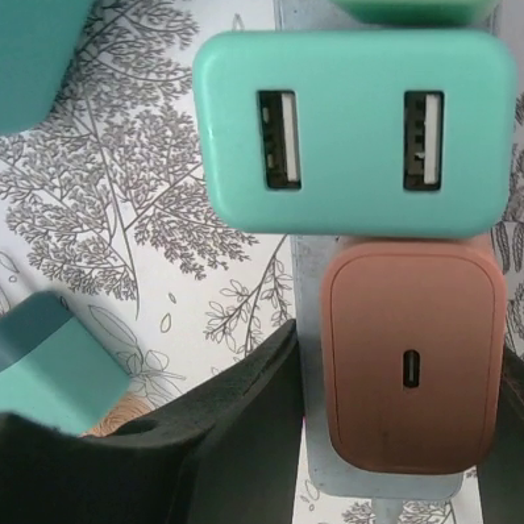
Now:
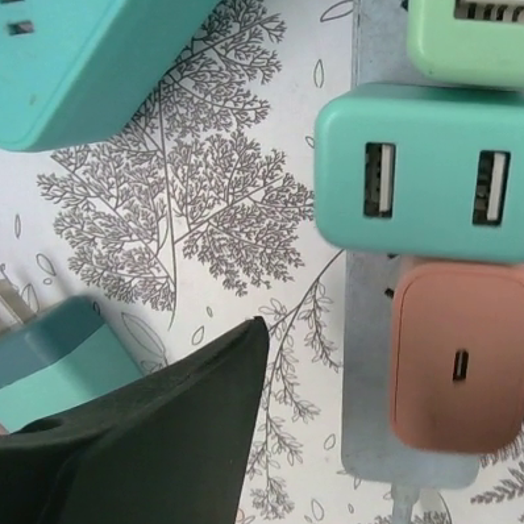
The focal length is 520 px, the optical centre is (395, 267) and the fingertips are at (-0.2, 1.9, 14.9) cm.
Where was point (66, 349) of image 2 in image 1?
[29, 346]
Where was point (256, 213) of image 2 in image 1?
[200, 192]
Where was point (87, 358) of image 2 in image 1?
[55, 354]
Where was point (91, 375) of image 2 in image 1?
[60, 371]
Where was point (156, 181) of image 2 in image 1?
[94, 166]
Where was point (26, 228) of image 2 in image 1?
out of view
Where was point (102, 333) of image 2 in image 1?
[70, 327]
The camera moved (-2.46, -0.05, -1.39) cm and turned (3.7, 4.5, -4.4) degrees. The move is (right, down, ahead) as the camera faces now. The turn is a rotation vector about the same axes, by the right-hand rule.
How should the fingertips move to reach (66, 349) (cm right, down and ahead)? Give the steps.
In image 1: (29, 346)
Lens distortion: small
Without the rotation = (29, 346) rotated by (-3.7, -4.5, 4.4) degrees = (-47, 355)
Shift in x = -47 - 66 = -113 px
Pixels from centre = -47 - 395 = -442 px
Depth = (focal length * move right - pixels from centre * move ahead) / shift = (520 * (-2.46) - (-442) * (-1.39)) / (-113) = (-1279.2 - 614.38) / (-113) = -1893.58 / (-113) = 16.8 cm
Right of the camera ~ -10.8 cm
Down from the camera ~ 2.7 cm
From the fingertips = (right, down, depth) - fingertips = (-10.8, 2.7, 16.8) - (-0.2, 1.9, 14.9) = (-10.6, 0.8, 1.9) cm
Is that point where the fingertips would close? no
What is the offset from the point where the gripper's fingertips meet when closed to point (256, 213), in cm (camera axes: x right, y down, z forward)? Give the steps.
In image 1: (200, 192)
Lens distortion: small
Without the rotation = (200, 192) rotated by (-3.7, -4.5, 4.4) degrees = (159, 207)
Shift in x = 159 - 256 = -97 px
Pixels from centre = 159 - 395 = -236 px
Depth = (focal length * move right - pixels from centre * move ahead) / shift = (520 * (-2.46) - (-236) * (-1.39)) / (-97) = (-1279.2 - 328.04) / (-97) = -1607.24 / (-97) = 16.6 cm
Right of the camera = (x - centre x) * depth / focal length = (256 - 395) * 16.6 / 520 = -4.4 cm
Down from the camera = (y - centre y) * depth / focal length = (213 - 267) * 16.6 / 520 = -1.7 cm
From the fingertips = (right, down, depth) - fingertips = (-4.4, -1.7, 16.6) - (-0.2, 1.9, 14.9) = (-4.2, -3.6, 1.7) cm
Is that point where the fingertips would close? no
